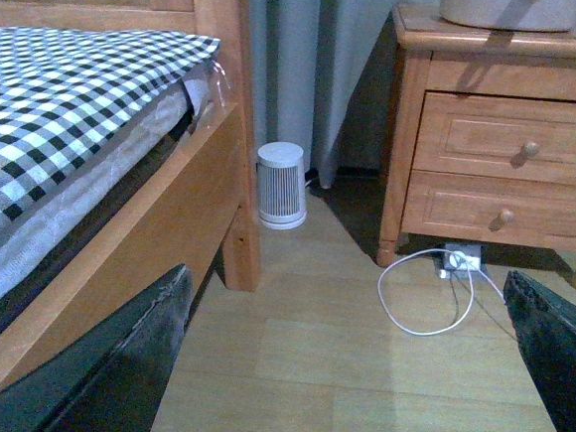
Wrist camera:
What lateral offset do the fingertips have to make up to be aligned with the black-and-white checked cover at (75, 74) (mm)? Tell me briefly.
Should be 211 millimeters left.
